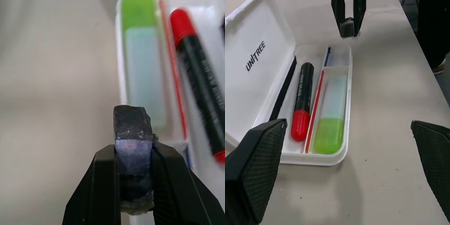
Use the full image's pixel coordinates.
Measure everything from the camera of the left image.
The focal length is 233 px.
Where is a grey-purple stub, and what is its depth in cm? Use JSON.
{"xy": [131, 143], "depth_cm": 8.7}
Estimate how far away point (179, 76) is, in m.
0.177
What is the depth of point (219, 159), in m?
0.148
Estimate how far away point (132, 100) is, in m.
0.168
